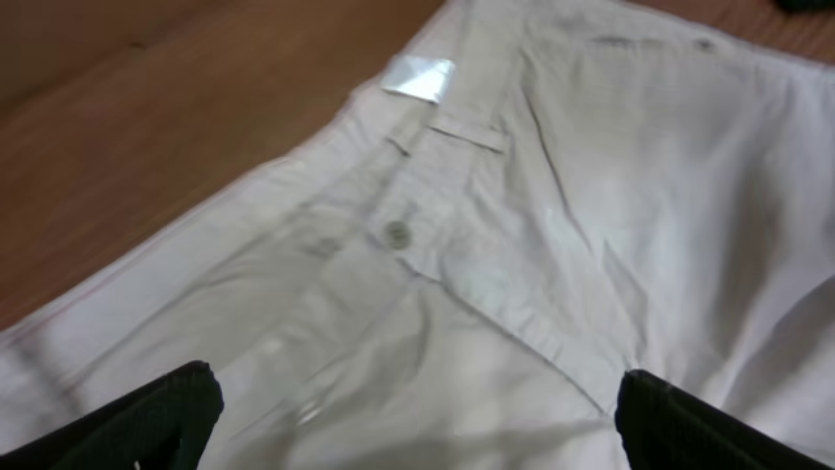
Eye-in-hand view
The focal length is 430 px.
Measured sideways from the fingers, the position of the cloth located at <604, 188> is 12.3 centimeters to the right.
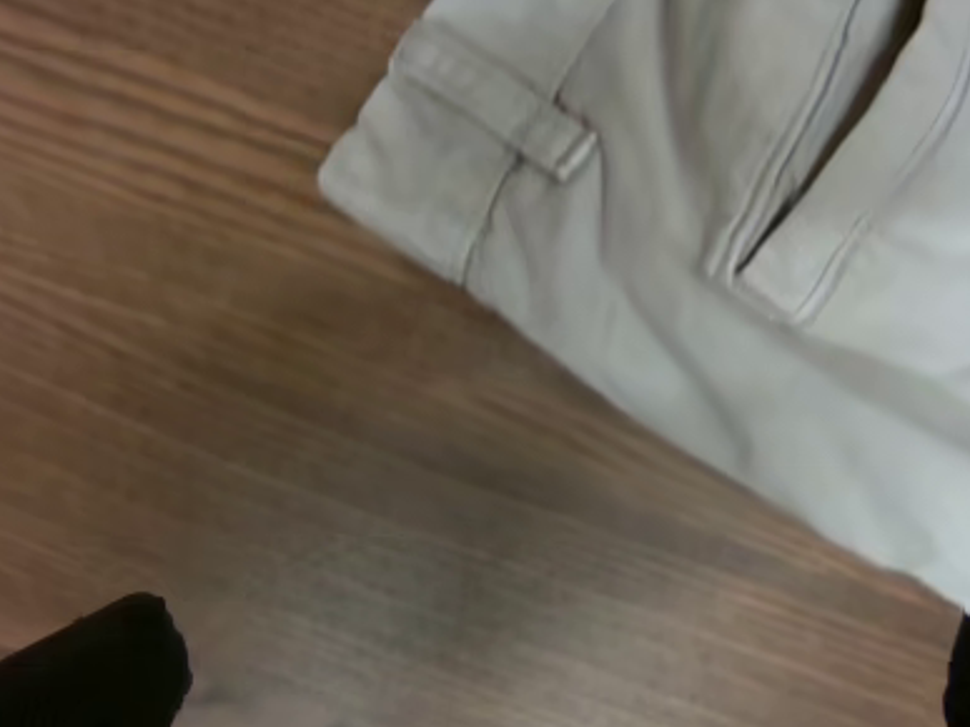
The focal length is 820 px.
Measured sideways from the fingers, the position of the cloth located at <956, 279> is 10.5 centimeters to the right.
